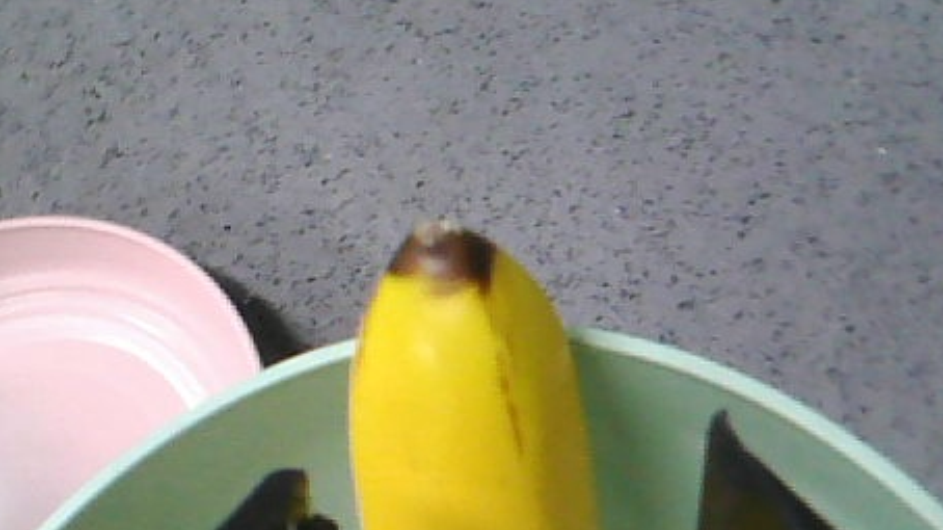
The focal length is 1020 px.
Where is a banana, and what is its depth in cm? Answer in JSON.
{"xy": [466, 414], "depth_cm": 15.7}
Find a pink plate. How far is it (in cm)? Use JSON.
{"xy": [9, 354], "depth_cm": 32.1}
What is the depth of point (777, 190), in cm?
30.6
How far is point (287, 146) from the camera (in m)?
0.351
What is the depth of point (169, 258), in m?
0.299
